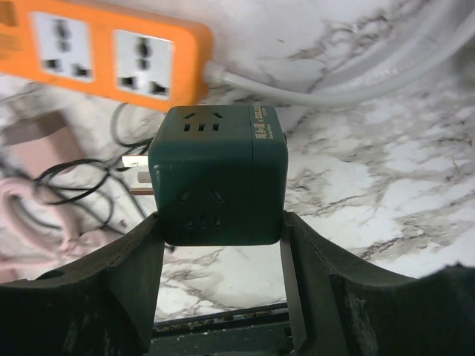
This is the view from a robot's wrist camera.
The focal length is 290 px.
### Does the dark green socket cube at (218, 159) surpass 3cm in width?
Yep.

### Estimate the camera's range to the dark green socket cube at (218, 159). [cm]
11.4cm.

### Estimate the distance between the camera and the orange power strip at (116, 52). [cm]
16.4cm.

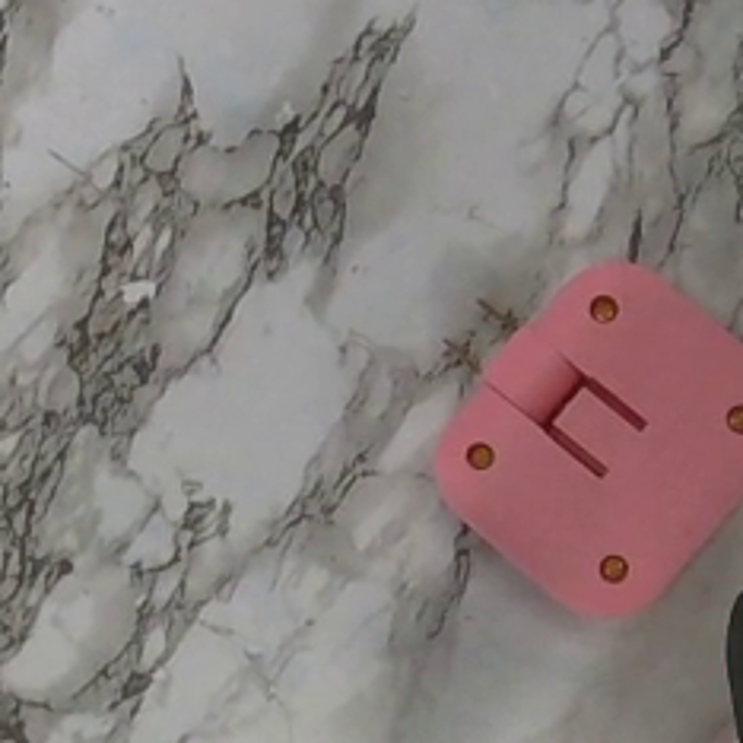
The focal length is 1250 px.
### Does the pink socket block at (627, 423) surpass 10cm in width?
Nope.

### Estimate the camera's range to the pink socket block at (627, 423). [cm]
25.7cm.

